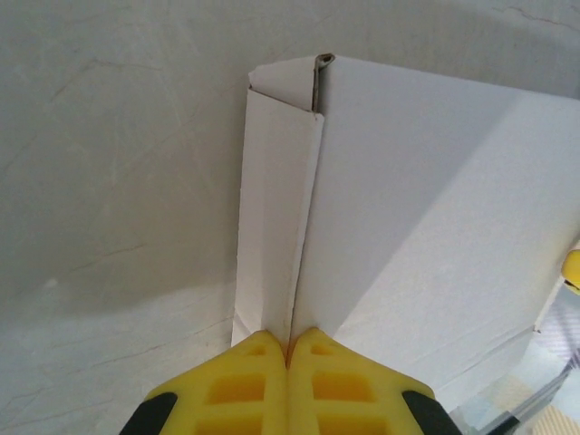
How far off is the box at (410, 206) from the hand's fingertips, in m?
0.050

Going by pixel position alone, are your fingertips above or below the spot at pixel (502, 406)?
above

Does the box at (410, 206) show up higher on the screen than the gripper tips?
yes

